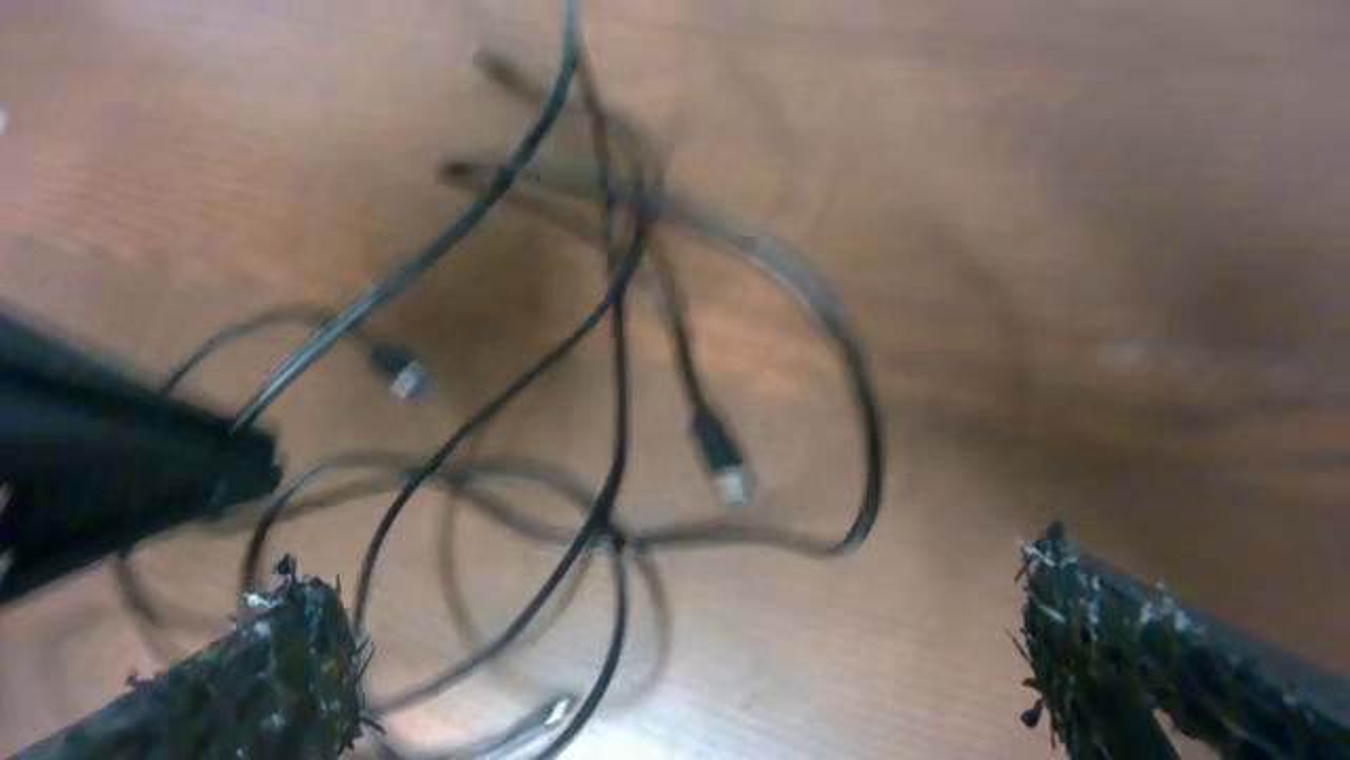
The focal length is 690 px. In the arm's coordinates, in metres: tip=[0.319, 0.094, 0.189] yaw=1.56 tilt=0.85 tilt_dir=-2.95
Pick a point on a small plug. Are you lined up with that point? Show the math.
Small plug: pixel (733, 478)
Going straight down, the gripper lands at: (784, 654)
Gap right in the image: about -0.019 m
Gap up in the image: about 0.072 m
Image right, in the arm's axes = (cos(yaw), sin(yaw)) = (cos(1.56), sin(1.56)) = (0.011, 1.000)
Image up, in the arm's axes = (-sin(yaw), cos(yaw)) = (-1.000, 0.011)
Move = gap right * image right + gap up * image up = -0.019 * (0.011, 1.000) + 0.072 * (-1.000, 0.011) = (-0.072, -0.018) m
New position = tip + move = (0.319, 0.094) + (-0.072, -0.018) = (0.247, 0.076) m
Distance to move = sqrt((-0.072)^2 + (-0.018)^2) = 0.074 m
Lined up (within 0.02 m)? 0.074 >= 0.02, so no
